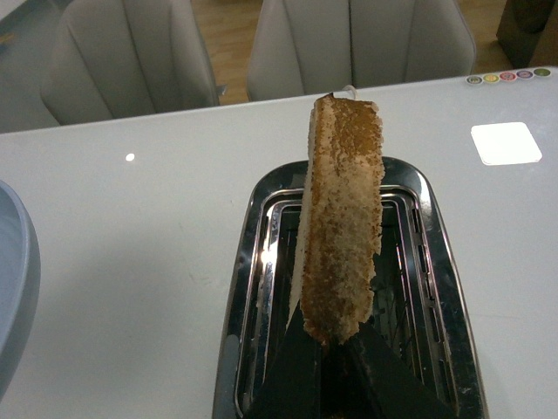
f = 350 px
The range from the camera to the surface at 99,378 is 16.4 in.
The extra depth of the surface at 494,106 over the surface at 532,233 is 5.7 in.
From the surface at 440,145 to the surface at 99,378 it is 22.8 in.
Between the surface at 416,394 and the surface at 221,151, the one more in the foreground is the surface at 416,394.
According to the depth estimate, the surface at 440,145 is 21.6 in from the camera.
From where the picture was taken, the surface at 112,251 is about 20.9 in away.
